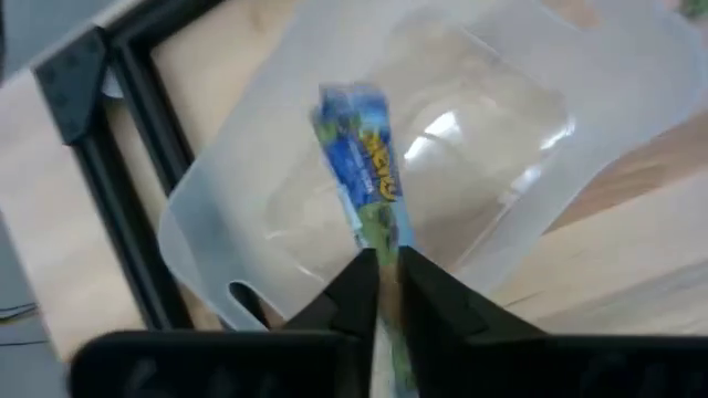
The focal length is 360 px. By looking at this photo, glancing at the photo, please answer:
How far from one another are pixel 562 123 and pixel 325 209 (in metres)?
0.149

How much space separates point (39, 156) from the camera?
11.02 inches

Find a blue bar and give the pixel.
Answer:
(363,166)

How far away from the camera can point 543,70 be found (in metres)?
0.203

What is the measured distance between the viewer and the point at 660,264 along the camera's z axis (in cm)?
19.4

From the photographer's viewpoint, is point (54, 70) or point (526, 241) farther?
point (54, 70)

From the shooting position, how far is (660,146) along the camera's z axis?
0.630 ft

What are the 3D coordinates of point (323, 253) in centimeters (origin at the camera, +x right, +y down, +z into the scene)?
(-2.1, 3.3, 23.4)

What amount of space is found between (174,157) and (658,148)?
289 mm

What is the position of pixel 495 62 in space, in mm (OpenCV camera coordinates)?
(81, -82, 208)

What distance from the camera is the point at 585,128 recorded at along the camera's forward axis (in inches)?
7.85

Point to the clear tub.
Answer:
(277, 221)

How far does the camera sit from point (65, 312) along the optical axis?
281mm

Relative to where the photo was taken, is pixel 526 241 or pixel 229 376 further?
pixel 526 241

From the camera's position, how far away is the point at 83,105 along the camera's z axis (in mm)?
242

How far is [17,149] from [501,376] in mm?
382

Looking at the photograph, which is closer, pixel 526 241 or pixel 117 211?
pixel 526 241

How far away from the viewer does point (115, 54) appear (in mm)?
240

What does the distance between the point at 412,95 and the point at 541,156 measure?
83 millimetres
